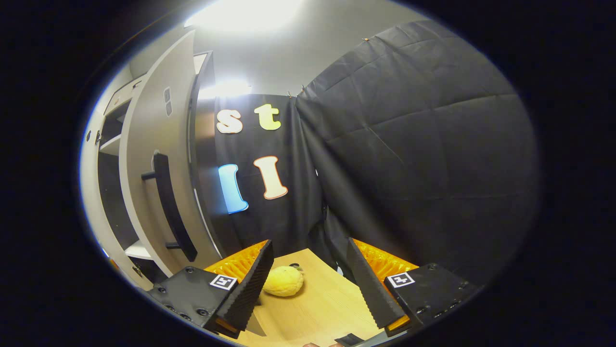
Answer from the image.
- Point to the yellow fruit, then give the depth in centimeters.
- (284, 281), 44.4 centimetres
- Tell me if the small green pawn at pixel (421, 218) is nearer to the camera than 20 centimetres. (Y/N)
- This image doesn't seem to have a small green pawn in it.
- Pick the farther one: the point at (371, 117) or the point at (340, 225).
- the point at (340, 225)
